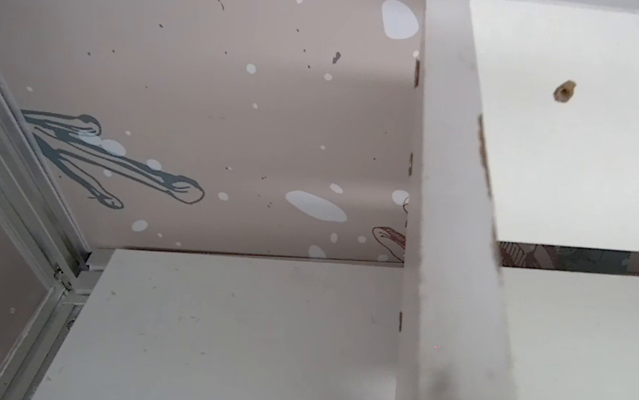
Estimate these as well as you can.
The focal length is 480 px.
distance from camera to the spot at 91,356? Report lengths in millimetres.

Depth: 488 mm.

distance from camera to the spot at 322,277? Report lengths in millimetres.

Depth: 525 mm.

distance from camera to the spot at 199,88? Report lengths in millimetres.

Depth: 473 mm.

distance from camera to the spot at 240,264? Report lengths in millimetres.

Depth: 547 mm.

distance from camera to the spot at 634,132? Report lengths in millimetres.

Depth: 129 mm.

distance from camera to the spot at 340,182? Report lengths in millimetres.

Depth: 511 mm.

